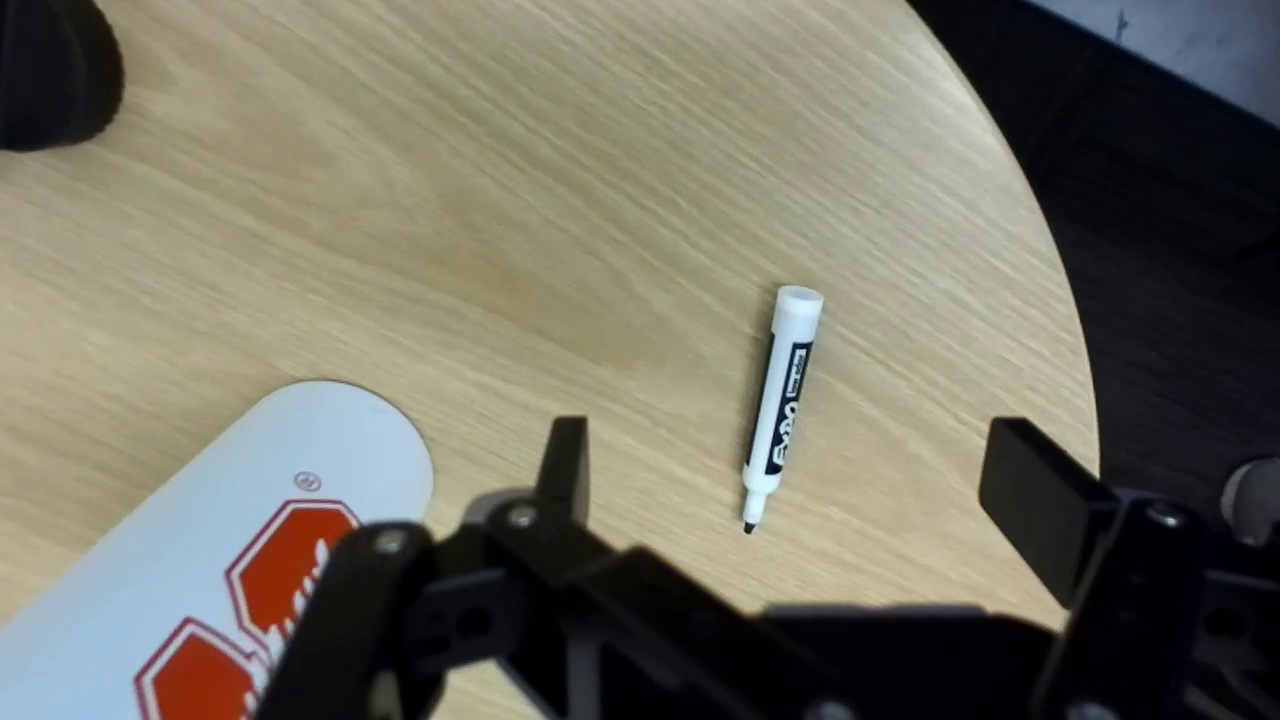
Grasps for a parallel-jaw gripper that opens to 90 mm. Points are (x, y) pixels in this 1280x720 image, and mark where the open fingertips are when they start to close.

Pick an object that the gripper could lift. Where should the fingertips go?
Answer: [[727, 412], [811, 424]]

